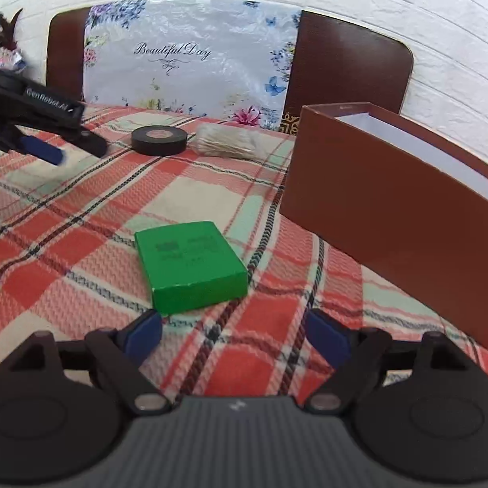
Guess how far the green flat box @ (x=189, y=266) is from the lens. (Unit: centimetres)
approx. 16.8 cm
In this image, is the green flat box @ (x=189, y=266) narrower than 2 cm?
nope
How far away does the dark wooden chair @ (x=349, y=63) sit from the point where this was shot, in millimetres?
approx. 399 mm
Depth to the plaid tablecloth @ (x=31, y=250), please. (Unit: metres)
approx. 0.178 m
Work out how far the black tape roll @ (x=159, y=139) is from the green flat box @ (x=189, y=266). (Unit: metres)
approx. 0.233 m
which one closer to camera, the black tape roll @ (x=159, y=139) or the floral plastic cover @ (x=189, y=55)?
the black tape roll
